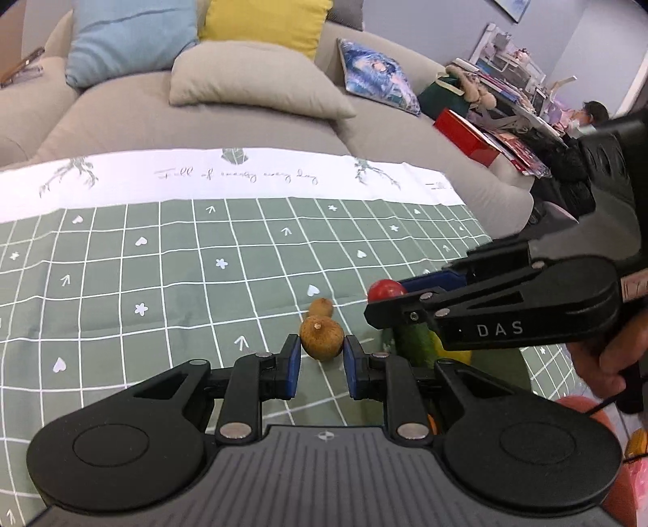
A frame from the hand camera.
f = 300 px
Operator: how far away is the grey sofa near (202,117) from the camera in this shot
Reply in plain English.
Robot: Its depth is about 53.8 cm.
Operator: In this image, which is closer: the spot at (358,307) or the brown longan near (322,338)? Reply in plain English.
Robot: The brown longan near (322,338), it seems.
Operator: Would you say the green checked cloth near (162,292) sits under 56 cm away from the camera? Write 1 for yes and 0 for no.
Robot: 1
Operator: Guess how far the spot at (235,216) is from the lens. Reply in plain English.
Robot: It's 39.3 cm away.
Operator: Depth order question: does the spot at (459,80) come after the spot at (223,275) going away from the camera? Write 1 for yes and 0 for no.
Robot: 1
